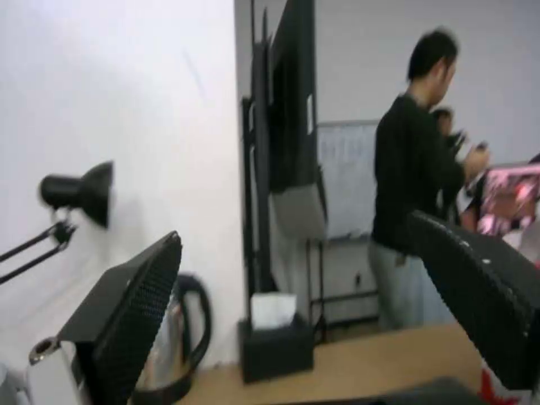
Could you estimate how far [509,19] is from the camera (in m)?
2.728

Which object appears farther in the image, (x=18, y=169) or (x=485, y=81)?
(x=485, y=81)

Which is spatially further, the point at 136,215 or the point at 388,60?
the point at 388,60

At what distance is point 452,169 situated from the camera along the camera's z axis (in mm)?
1052

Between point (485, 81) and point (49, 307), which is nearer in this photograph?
point (49, 307)

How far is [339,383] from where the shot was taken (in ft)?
2.202

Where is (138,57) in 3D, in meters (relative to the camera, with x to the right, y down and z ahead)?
(-0.345, -0.293, 0.705)

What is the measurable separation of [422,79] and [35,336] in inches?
55.92

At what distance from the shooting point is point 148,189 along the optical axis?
2.335ft

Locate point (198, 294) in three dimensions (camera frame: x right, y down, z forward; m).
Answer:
(-0.183, 0.161, 0.692)

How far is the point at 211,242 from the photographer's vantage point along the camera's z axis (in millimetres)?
754

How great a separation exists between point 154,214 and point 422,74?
1.088m

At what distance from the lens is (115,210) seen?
70.1cm

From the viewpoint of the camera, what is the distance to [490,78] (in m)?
2.709

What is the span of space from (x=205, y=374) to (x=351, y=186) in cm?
211.5

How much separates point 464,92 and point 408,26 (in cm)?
74.4

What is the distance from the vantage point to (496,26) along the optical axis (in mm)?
2702

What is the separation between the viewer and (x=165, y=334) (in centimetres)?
61.0

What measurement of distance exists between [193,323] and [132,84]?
49.2 cm

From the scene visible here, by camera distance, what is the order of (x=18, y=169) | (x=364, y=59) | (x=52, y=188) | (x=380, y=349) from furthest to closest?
1. (x=364, y=59)
2. (x=380, y=349)
3. (x=18, y=169)
4. (x=52, y=188)

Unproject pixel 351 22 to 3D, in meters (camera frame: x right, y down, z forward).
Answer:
(0.712, -1.246, 2.459)

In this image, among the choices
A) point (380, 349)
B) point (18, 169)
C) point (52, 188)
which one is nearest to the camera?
point (52, 188)

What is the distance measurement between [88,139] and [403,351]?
945mm
